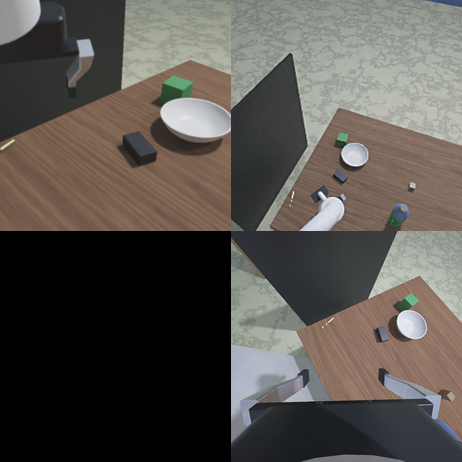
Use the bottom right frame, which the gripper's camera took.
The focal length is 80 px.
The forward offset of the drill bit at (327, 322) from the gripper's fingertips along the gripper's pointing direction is 271 millimeters.
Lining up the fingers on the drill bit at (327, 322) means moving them 75 millimeters to the left and 115 millimeters up.
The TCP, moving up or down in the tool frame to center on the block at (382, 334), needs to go 62 millimeters up.
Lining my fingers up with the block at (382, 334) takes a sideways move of 172 millimeters to the right.
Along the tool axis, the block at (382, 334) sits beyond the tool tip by 247 millimeters.
